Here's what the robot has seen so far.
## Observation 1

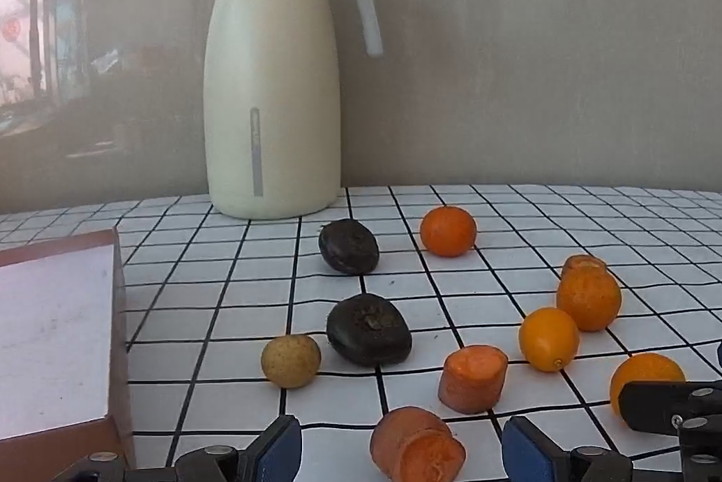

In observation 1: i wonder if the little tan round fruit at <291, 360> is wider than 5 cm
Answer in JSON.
{"result": false}

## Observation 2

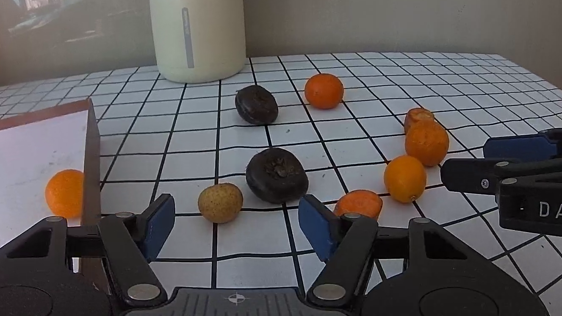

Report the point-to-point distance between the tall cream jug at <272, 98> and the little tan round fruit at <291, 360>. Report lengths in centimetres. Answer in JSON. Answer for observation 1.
{"result_cm": 27.7}

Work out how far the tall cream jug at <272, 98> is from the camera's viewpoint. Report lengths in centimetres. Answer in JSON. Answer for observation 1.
{"result_cm": 41.5}

